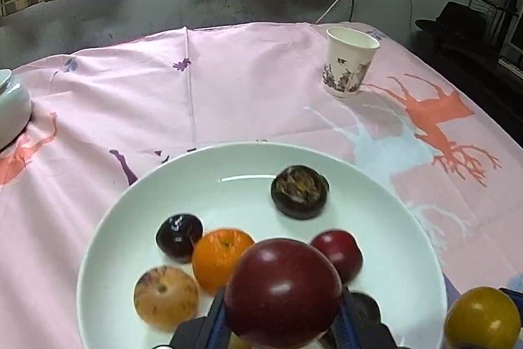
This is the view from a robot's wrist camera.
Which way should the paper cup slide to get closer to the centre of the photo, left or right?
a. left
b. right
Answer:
a
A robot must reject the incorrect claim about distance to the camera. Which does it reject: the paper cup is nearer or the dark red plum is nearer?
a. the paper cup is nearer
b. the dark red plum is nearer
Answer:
a
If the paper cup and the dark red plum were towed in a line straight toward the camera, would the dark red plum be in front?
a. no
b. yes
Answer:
b
